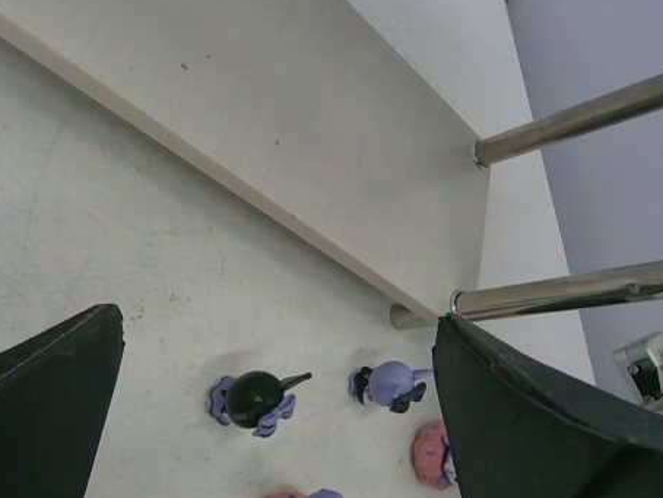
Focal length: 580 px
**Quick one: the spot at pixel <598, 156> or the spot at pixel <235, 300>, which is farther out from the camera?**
spot at pixel <598, 156>

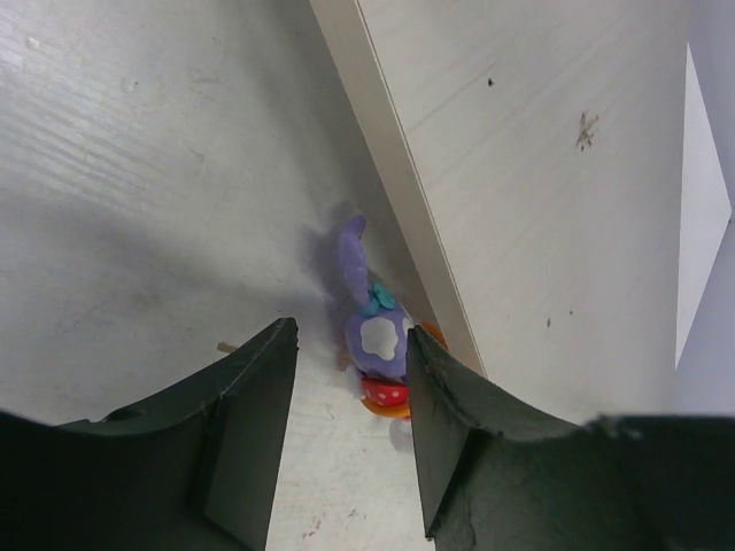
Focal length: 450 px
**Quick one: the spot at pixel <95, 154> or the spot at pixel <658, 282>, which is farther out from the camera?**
spot at pixel <658, 282>

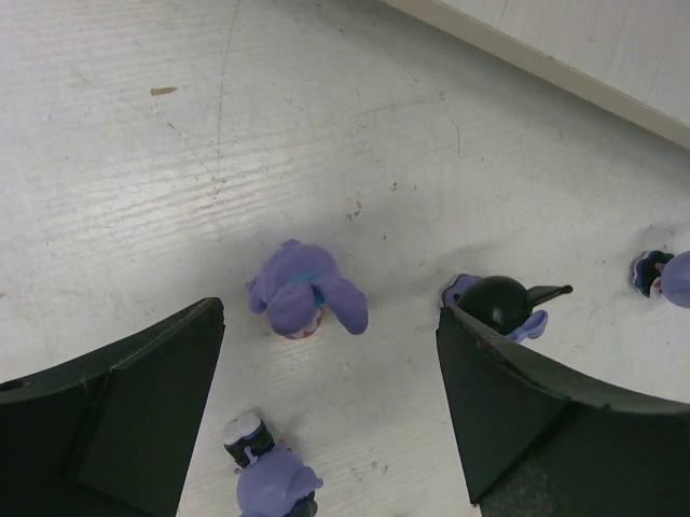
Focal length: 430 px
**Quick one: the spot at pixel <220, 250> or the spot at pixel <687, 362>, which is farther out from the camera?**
spot at pixel <687, 362>

